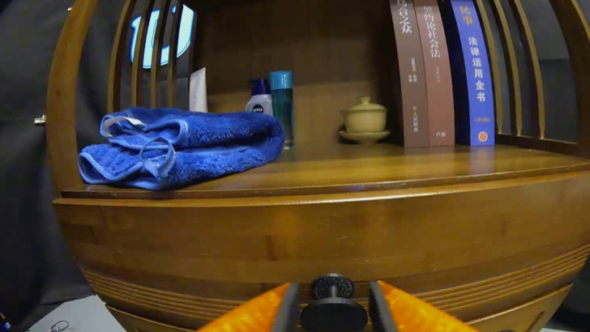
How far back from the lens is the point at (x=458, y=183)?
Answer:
14.4 centimetres
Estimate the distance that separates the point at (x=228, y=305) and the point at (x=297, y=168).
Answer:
14.2 centimetres
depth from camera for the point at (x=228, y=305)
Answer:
16.6 centimetres
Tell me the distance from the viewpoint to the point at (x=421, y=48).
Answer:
29.8 centimetres
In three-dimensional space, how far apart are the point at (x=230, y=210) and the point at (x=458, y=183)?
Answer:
14.3 centimetres
